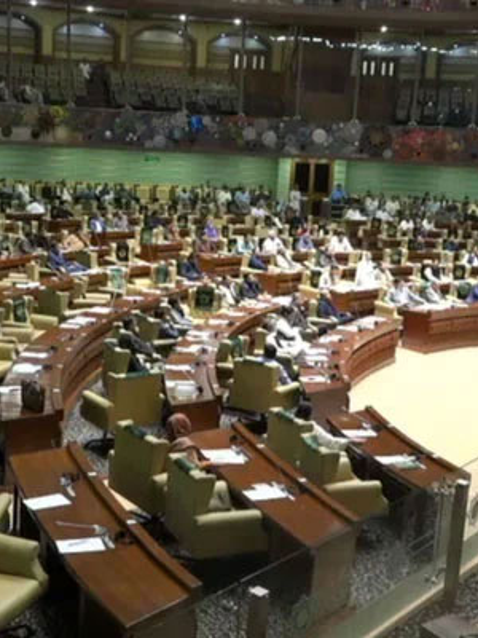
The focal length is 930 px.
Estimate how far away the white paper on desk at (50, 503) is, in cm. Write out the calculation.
Opposite edges: (25, 506), (68, 498)
True size ≈ 30.1 cm
Size in pixels = √((68 − 25)² + (506 − 498)²) = 44 px
Depth = focal length × true size ÷ size in pixels = 930 × 30.1 ÷ 44 = 636.2 cm
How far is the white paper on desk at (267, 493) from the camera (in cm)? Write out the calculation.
Opposite edges: (243, 493), (286, 489)
True size ≈ 32.9 cm
Size in pixels = √((286 − 243)² + (493 − 489)²) = 43 px
Depth = focal length × true size ÷ size in pixels = 930 × 32.9 ÷ 43 = 711.6 cm
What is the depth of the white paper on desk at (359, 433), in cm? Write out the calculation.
Opposite edges: (343, 435), (376, 433)
True size ≈ 32.1 cm
Size in pixels = √((376 − 343)² + (435 − 433)²) = 33 px
Depth = focal length × true size ÷ size in pixels = 930 × 32.1 ÷ 33 = 904.6 cm
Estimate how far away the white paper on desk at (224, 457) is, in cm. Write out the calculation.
Opposite edges: (204, 458), (247, 456)
True size ≈ 35.3 cm
Size in pixels = √((247 − 204)² + (458 − 456)²) = 43 px
Depth = focal length × true size ÷ size in pixels = 930 × 35.3 ÷ 43 = 763.5 cm
